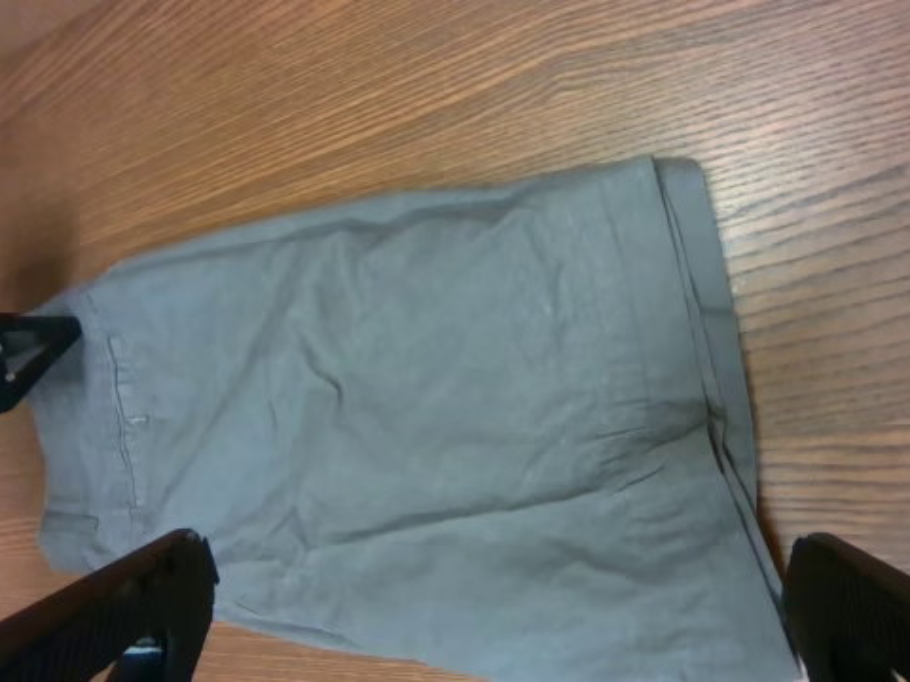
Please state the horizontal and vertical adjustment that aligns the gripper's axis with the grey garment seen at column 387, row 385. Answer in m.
left: 0.071; down: 0.116
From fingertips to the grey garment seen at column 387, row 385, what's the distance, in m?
0.300
